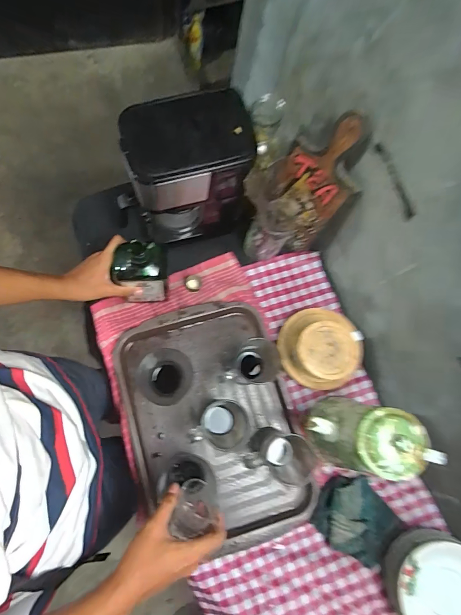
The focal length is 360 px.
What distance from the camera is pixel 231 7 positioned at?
2117 mm

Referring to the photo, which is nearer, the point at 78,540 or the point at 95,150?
the point at 78,540

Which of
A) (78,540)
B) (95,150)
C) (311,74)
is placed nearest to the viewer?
(78,540)

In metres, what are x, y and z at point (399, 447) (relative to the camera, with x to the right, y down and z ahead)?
(0.219, 0.187, 0.506)

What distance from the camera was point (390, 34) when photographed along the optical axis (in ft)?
1.604

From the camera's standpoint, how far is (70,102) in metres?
1.620

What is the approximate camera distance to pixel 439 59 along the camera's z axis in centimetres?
44.1

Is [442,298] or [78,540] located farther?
[442,298]

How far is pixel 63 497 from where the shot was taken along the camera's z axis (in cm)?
40.6

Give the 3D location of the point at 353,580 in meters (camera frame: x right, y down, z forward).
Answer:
(0.198, 0.460, 0.622)

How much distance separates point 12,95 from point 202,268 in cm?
157.6

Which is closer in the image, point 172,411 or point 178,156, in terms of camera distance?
point 178,156

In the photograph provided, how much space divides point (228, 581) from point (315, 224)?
663mm

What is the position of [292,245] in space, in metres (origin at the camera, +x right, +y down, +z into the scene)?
(0.119, -0.132, 0.778)

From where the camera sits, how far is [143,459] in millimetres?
643

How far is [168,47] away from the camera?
1.903 m

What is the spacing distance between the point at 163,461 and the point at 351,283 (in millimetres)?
503

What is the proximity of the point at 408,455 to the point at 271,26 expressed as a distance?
2.750 ft

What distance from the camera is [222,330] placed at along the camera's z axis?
0.730 m

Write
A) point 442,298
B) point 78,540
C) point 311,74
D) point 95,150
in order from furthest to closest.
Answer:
1. point 95,150
2. point 311,74
3. point 442,298
4. point 78,540

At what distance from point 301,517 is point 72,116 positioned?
1.829m

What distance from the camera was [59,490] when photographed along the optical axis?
1.335 feet

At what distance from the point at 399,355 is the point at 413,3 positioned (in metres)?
0.491
